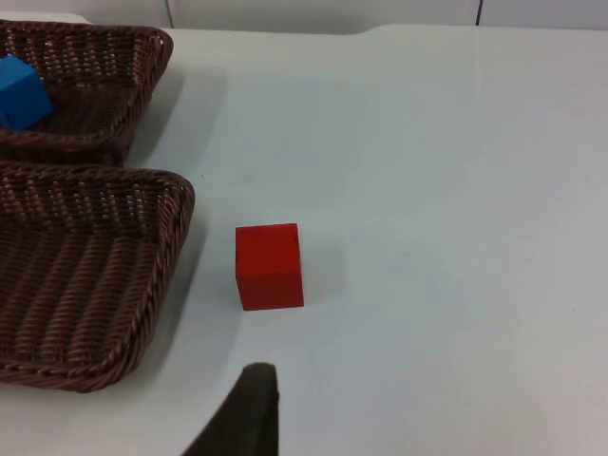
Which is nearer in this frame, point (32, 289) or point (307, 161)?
point (32, 289)

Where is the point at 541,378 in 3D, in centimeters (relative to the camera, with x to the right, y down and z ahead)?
(17.1, 9.6, 41.7)

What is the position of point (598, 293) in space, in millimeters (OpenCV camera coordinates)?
(233, 38, 461)

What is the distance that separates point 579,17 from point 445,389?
1.740ft

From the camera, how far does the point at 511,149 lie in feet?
1.884

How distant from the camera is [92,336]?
1.450ft

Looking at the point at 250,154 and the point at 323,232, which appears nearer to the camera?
the point at 323,232

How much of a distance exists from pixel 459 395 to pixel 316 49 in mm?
465

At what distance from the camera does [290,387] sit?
1.387 feet

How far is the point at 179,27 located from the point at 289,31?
0.150 meters

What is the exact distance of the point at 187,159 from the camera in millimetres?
591

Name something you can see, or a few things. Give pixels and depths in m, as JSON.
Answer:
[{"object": "red cube", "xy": [270, 269], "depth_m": 0.432}]

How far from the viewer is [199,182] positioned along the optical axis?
0.568m

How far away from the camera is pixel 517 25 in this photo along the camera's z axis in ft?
2.363

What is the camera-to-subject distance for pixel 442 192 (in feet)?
1.778

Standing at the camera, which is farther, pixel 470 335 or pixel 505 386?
pixel 470 335

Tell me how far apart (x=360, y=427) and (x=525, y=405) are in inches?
4.56

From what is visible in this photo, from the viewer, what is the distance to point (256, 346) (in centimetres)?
44.6
